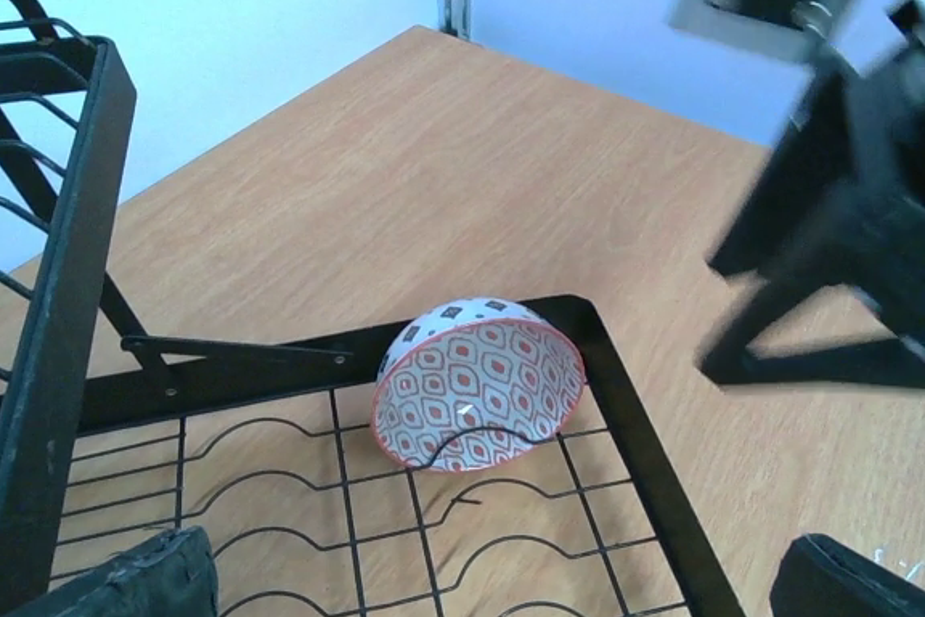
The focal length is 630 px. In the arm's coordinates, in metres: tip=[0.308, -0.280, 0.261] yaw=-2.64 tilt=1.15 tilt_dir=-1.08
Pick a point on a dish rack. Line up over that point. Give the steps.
Dish rack: at (646, 463)
Where the gripper would land: below the picture
Error right in the picture ≈ 0.085 m
Error up in the picture ≈ 0.136 m
Picture right, in the arm's axes = (cos(yaw), sin(yaw)) = (cos(-2.64), sin(-2.64)) = (-0.877, -0.481)
Picture up, in the arm's axes = (-sin(yaw), cos(yaw)) = (0.481, -0.877)
Move = error right × picture right + error up × picture up = 0.085 × (-0.877, -0.481) + 0.136 × (0.481, -0.877) = (-0.009, -0.160) m
Goal = tip + move = (0.308, -0.280) + (-0.009, -0.160) = (0.299, -0.440) m
Length of the move = √((-0.009)² + (-0.160)²) = 0.160 m
Lined up before the move (within 0.02 m)? 0.160 ≥ 0.02, so no
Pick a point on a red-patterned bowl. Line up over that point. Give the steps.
Red-patterned bowl: at (477, 386)
Where the gripper would land: below the picture
Error right in the picture ≈ -0.008 m
Error up in the picture ≈ 0.196 m
Picture right, in the arm's axes = (cos(yaw), sin(yaw)) = (cos(-2.64), sin(-2.64)) = (-0.877, -0.481)
Picture up, in the arm's axes = (-sin(yaw), cos(yaw)) = (0.481, -0.877)
Move = error right × picture right + error up × picture up = -0.008 × (-0.877, -0.481) + 0.196 × (0.481, -0.877) = (0.101, -0.168) m
Goal = tip + move = (0.308, -0.280) + (0.101, -0.168) = (0.409, -0.448) m
Length of the move = √(0.101² + (-0.168)²) = 0.196 m
Lined up before the move (within 0.02 m)? 0.196 ≥ 0.02, so no
